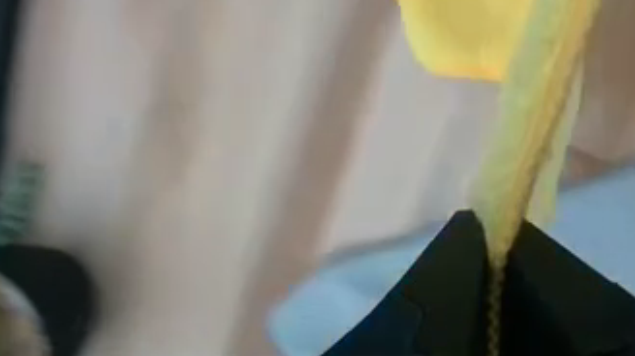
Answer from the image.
greater camera distance (point [330, 312], point [583, 180]): point [330, 312]
distance from camera to point [355, 335] (centimetres): 6.5
point [210, 204] camera range (centimetres): 39.0
point [318, 120] z-depth (centimetres): 34.3
point [318, 120] ↔ point [355, 335] distance (centimetres): 28.1
measured distance point [583, 180] to point [266, 155] (centimetres): 17.4
